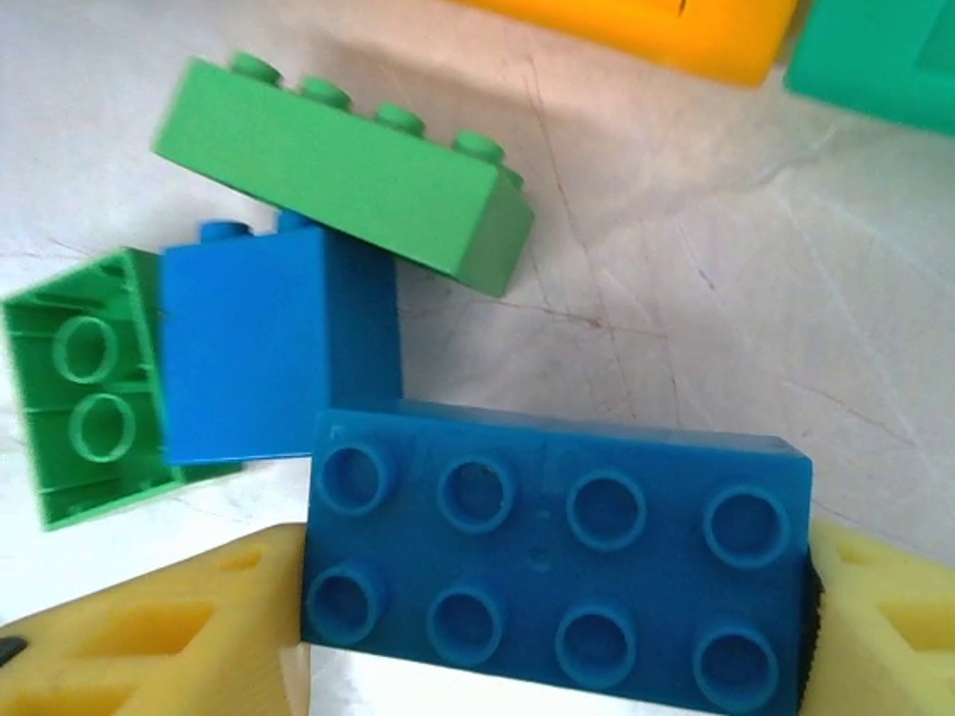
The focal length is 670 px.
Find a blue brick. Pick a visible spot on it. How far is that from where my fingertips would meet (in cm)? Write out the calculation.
Where the fingertips would meet: pixel (542, 563), depth: about 9.3 cm
Blue brick: pixel (279, 323), depth: about 11.2 cm
Forward = object depth - fingertip depth = 11.2 - 9.3 = 1.9 cm
Right of the fingertips: about -4.4 cm
Down from the fingertips: about -3.3 cm
Total distance = sqrt(forward^2 + right^2 + down^2) = sqrt(1.9^2 + (-4.4)^2 + (-3.3)^2) = 5.8 cm
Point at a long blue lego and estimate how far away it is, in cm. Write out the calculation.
Pixel: (591, 556)
Edge pixels: (307, 531), (801, 580)
Size in pixels = sqrt((801 - 307)^2 + (580 - 531)^2) = 496 px
Physical size: about 6.0 cm
Distance = focal length * physical size / size in pixels = 670 * 6.0 / 496 = 8.1 cm
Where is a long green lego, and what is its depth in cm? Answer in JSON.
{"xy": [422, 200], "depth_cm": 10.8}
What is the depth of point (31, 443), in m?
0.128
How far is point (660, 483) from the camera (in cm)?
7.7
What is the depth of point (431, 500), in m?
0.081
